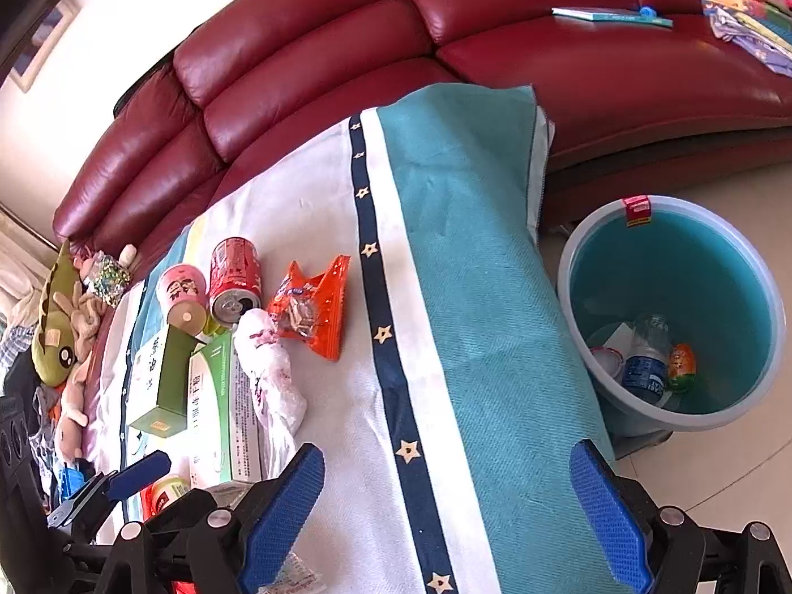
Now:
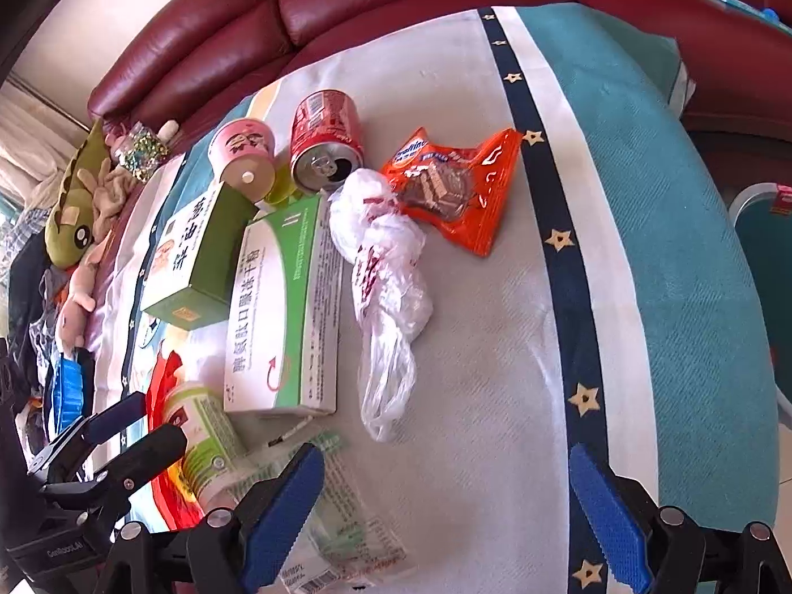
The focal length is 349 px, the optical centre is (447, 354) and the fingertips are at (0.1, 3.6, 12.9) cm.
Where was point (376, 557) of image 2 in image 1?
[297, 581]
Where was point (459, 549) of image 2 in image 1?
[347, 571]
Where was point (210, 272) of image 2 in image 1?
[171, 393]
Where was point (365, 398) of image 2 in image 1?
[269, 472]
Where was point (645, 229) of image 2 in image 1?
[449, 306]
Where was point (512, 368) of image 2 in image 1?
[358, 437]
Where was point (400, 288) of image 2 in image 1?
[276, 395]
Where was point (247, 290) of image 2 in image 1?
[195, 406]
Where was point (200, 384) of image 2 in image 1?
[175, 475]
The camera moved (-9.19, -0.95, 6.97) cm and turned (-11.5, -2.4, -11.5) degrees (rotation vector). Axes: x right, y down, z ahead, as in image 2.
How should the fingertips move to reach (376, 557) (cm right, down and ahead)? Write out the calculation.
In image 1: (297, 581)
Lens distortion: too large to triangulate
Depth by eye ≈ 15.9 cm
Right of the camera ≈ -3.7 cm
Down from the camera ≈ 10.7 cm
From the fingertips = (right, down, depth) − fingertips = (-3.7, 10.7, 15.9) − (0.1, 3.6, 12.9) = (-3.8, 7.1, 3.0) cm
Would the fingertips close on that exact spot? no
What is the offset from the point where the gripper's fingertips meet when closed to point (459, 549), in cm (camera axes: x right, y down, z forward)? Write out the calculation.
In image 1: (347, 571)
Lens distortion: too large to triangulate
Depth by eye ≈ 16.1 cm
Right of the camera ≈ 0.6 cm
Down from the camera ≈ 10.1 cm
From the fingertips = (right, down, depth) − fingertips = (0.6, 10.1, 16.1) − (0.1, 3.6, 12.9) = (0.5, 6.5, 3.2) cm
Would the fingertips close on that exact spot? no
